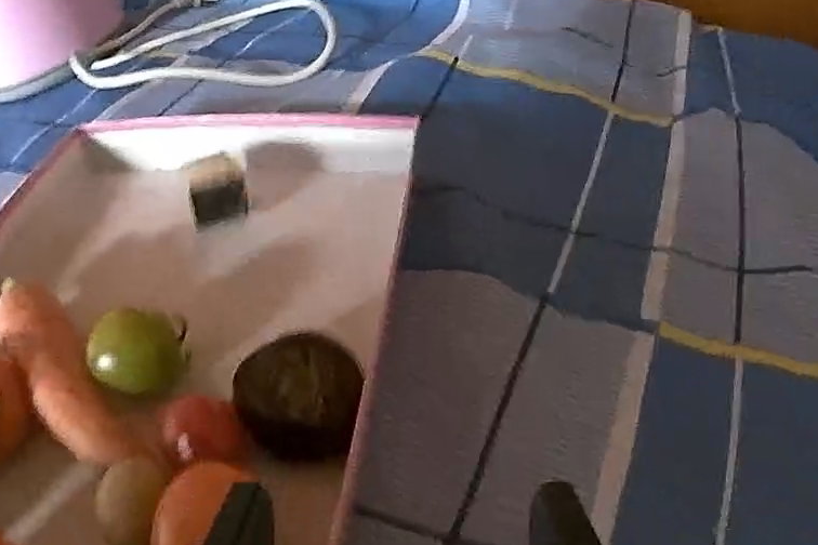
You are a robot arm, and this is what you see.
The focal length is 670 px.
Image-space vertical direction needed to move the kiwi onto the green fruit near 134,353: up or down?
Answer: Up
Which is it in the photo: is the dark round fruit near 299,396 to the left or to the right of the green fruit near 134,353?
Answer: Right
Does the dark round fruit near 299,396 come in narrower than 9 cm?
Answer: Yes
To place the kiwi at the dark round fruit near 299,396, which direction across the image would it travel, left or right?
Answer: Right
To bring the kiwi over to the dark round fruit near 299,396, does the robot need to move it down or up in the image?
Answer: Up
